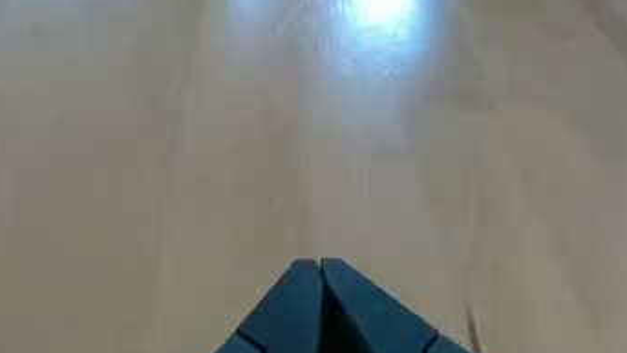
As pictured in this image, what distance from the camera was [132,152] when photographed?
0.217m

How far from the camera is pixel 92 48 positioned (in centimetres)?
25.9

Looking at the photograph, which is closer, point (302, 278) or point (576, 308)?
point (302, 278)

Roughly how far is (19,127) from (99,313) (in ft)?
0.295

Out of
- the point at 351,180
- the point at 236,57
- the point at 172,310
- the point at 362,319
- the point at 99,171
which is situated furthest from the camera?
the point at 236,57

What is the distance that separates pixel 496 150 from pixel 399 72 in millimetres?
63

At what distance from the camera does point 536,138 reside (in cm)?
27.7

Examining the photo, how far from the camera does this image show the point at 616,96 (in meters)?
0.319

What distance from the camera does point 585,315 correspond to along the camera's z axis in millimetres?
207

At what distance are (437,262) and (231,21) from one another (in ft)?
0.540

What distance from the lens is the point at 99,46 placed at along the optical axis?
261 mm

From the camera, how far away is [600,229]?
240 millimetres

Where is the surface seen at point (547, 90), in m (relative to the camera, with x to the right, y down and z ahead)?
(0.117, -0.043, 0.310)

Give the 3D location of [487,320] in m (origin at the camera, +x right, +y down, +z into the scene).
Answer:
(0.055, 0.047, 0.196)

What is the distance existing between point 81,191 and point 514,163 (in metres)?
0.177

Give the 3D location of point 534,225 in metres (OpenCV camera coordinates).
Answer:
(0.084, 0.019, 0.234)

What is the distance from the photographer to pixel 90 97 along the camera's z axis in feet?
0.771

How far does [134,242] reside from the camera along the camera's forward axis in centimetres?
18.8

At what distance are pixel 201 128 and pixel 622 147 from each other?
0.635 feet

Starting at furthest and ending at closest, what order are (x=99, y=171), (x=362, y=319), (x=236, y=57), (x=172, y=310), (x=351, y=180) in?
(x=236, y=57), (x=351, y=180), (x=99, y=171), (x=172, y=310), (x=362, y=319)

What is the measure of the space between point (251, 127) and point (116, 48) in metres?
0.078

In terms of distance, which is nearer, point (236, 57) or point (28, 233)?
point (28, 233)

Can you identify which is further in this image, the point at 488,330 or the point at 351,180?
the point at 351,180
